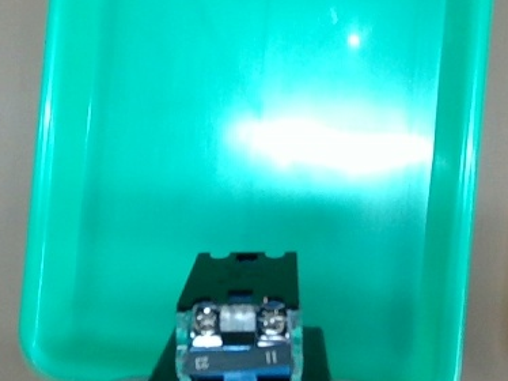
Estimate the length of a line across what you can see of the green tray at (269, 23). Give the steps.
Actual size ≈ 24.6 cm
Edge pixels: (42, 90), (479, 127)
Size in the image = √((479 − 42)² + (127 − 90)²) = 439 px
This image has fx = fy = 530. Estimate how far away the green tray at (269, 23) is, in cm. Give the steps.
Depth = focal length × actual size ÷ size in the image = 530 × 24.6 ÷ 439 = 29.7 cm
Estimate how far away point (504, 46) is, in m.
0.305
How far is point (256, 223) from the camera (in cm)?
31.5
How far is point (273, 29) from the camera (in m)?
0.317
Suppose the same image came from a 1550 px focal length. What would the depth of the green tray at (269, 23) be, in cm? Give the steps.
Depth = focal length × actual size ÷ size in the image = 1550 × 24.6 ÷ 439 = 86.9 cm
